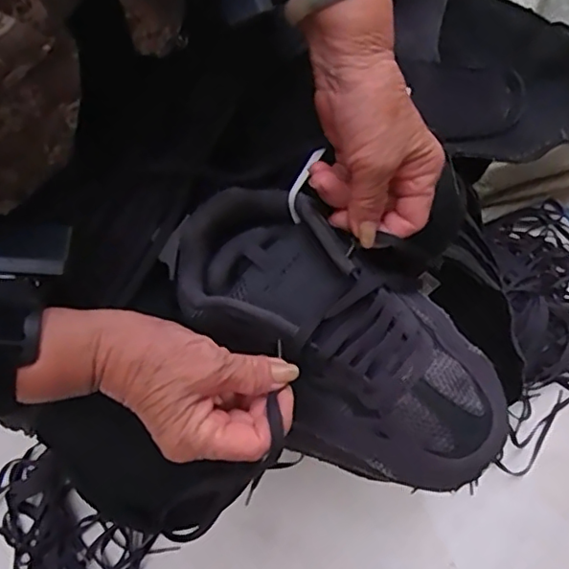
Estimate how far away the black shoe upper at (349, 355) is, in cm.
38.6
